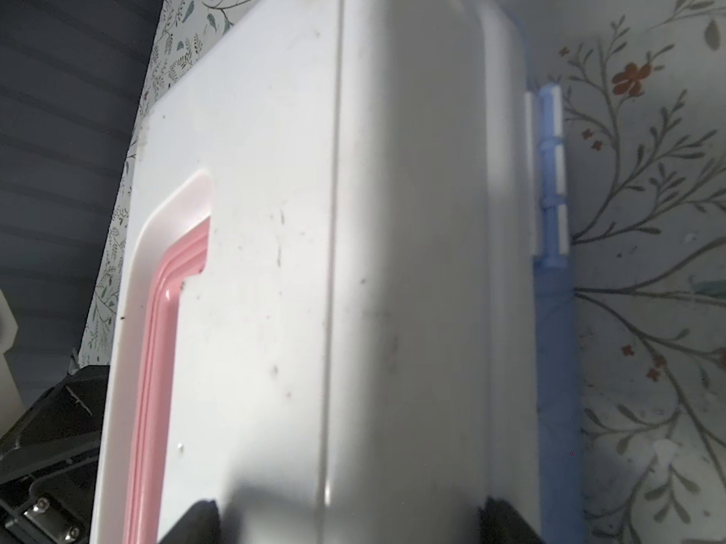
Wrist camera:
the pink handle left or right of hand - left
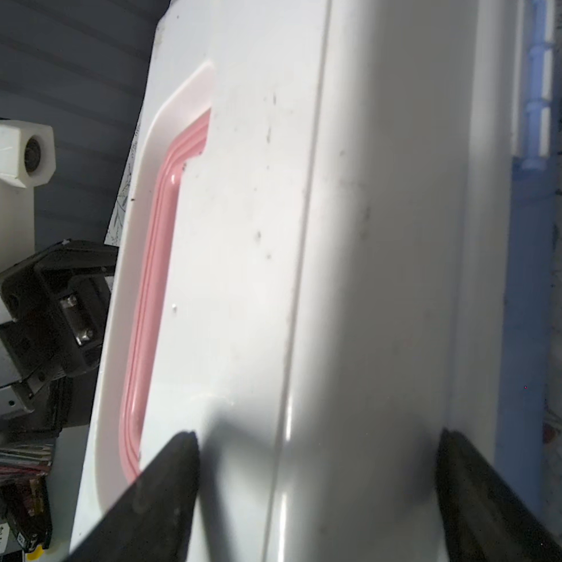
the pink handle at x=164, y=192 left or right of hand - left
